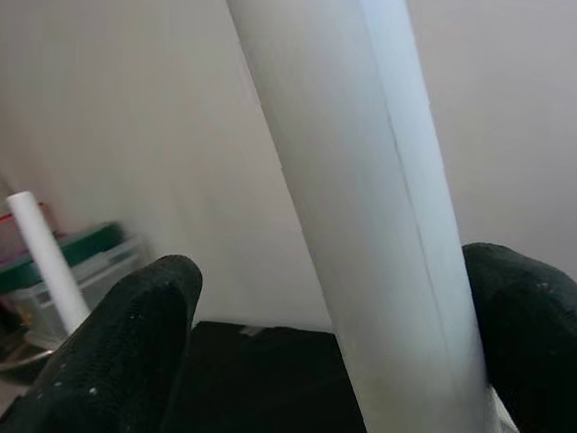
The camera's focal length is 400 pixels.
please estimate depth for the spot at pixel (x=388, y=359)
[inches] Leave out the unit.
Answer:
2.8
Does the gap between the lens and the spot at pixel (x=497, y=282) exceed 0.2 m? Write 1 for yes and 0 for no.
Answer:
0
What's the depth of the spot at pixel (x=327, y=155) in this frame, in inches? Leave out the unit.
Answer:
2.5
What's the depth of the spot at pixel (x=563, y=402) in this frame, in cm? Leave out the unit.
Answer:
6.1
